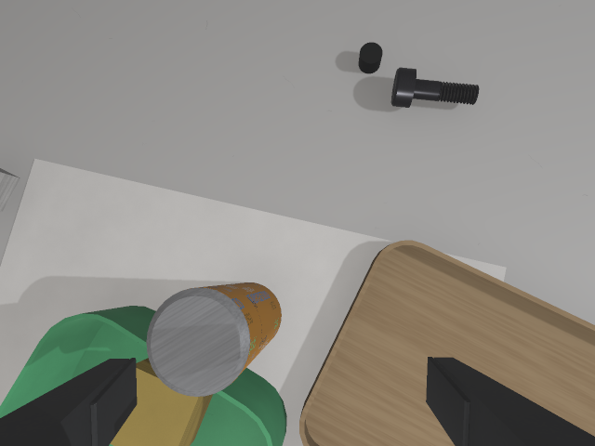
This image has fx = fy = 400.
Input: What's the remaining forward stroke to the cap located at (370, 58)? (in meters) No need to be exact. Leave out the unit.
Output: 0.22
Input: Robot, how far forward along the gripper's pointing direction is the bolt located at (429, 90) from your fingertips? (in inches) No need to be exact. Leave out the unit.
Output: 8
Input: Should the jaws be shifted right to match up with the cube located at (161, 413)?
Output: No.
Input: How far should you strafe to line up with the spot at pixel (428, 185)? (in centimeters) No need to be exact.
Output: right 12
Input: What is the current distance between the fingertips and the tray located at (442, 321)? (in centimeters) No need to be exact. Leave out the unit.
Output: 22
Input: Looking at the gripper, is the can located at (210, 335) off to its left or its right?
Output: left
